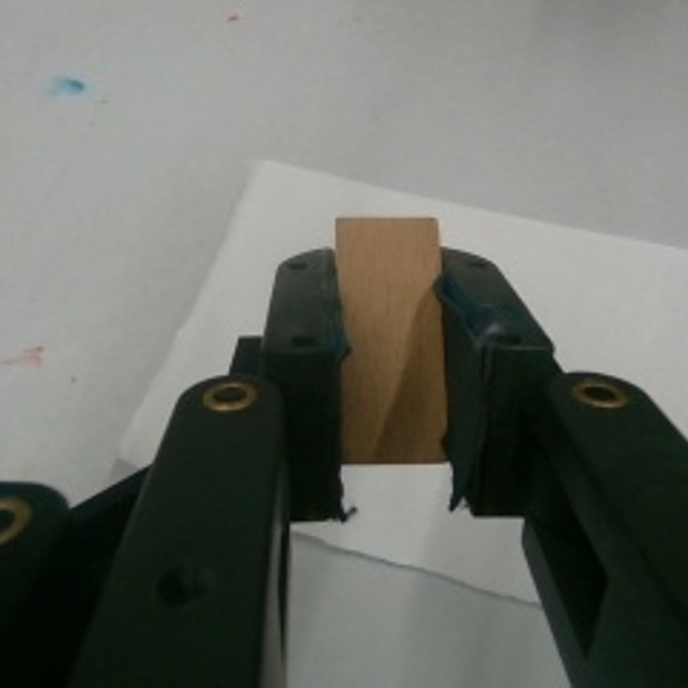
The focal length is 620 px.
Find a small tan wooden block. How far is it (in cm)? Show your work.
Location: (388, 259)
Endpoints: (388, 217), (395, 464)
Size in the image = √((395 - 388)² + (464 - 217)²) = 247 px
Actual size ≈ 4.1 cm
Depth = focal length × actual size / size in the image = 620 × 4.1 / 247 = 10.3 cm
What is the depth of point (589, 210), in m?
0.184
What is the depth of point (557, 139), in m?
0.193
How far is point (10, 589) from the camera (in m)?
0.053
